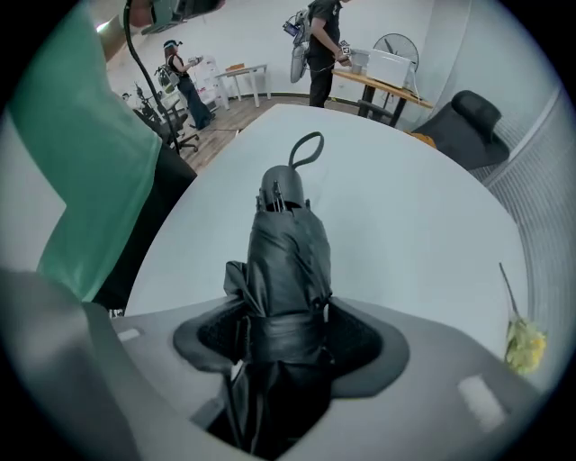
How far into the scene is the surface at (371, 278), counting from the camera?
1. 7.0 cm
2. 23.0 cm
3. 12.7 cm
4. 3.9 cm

3. 12.7 cm

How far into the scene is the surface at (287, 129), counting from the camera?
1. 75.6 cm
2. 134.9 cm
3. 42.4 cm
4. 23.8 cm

4. 23.8 cm

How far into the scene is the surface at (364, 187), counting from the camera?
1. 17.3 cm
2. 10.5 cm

1. 17.3 cm

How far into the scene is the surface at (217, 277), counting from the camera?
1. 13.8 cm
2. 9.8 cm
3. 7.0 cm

1. 13.8 cm

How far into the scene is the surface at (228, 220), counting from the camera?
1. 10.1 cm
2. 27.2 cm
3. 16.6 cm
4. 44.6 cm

3. 16.6 cm

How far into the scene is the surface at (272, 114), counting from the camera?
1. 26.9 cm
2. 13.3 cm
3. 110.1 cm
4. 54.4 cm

1. 26.9 cm

